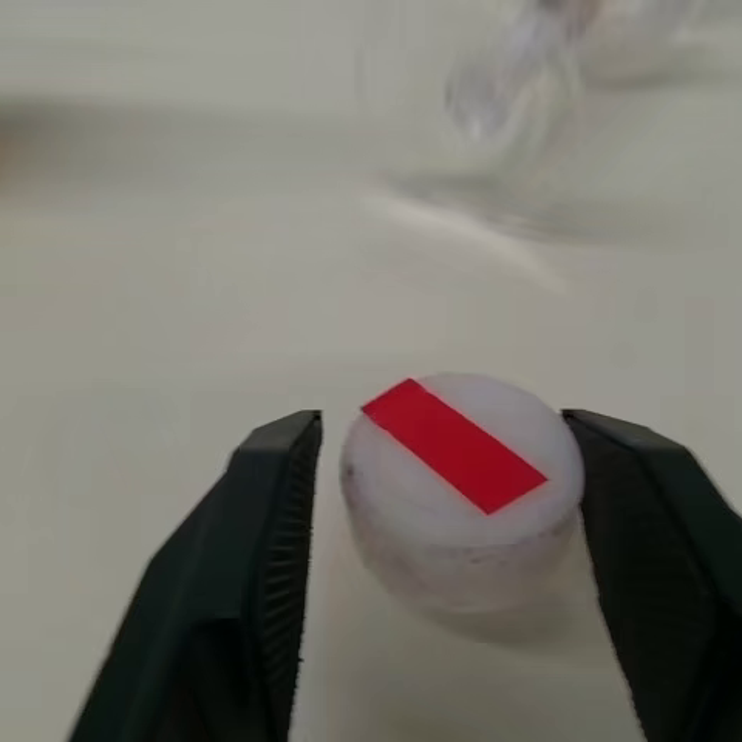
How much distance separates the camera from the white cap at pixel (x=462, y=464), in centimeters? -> Roughly 8.6 centimeters
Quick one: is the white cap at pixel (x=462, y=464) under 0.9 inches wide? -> No
